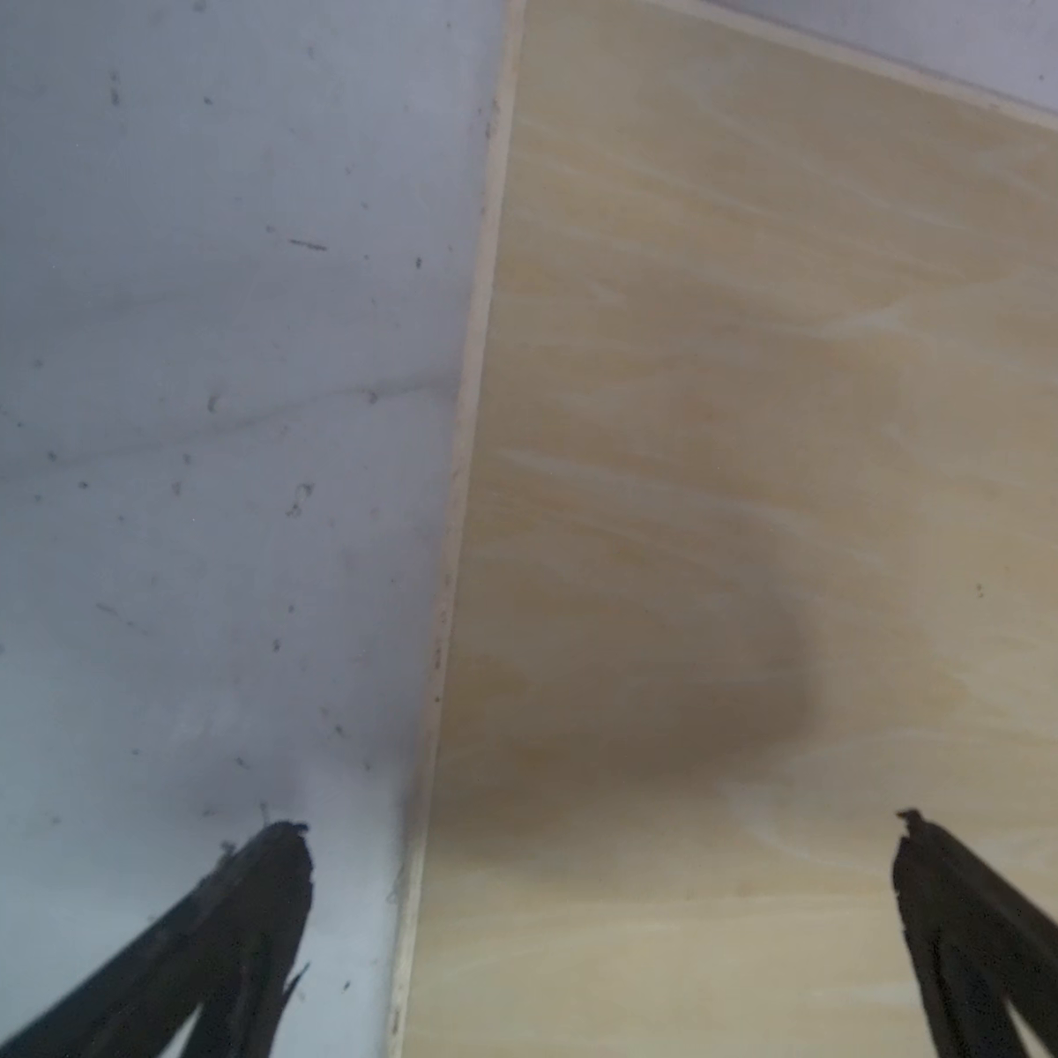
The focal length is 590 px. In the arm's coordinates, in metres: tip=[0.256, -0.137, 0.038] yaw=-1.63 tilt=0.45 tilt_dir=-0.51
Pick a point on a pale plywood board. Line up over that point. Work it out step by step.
Pale plywood board: pixel (971, 497)
Spot straight below the gripper: (594, 792)
Gap right in the image ≈ 0.079 m
Gap up in the image ≈ 0.053 m
Image right, in the arm's axes = (cos(yaw), sin(yaw)) = (cos(-1.63), sin(-1.63)) = (-0.059, -0.998)
Image up, in the arm's axes = (-sin(yaw), cos(yaw)) = (0.998, -0.059)
Move = gap right × image right + gap up × image up = 0.079 × (-0.059, -0.998) + 0.053 × (0.998, -0.059) = (0.048, -0.082) m
New position = tip + move = (0.256, -0.137) + (0.048, -0.082) = (0.304, -0.219) m
Length of the move = √(0.048² + (-0.082)²) = 0.095 m
Already lined up (within 0.02 m)? 0.095 ≥ 0.02, so no
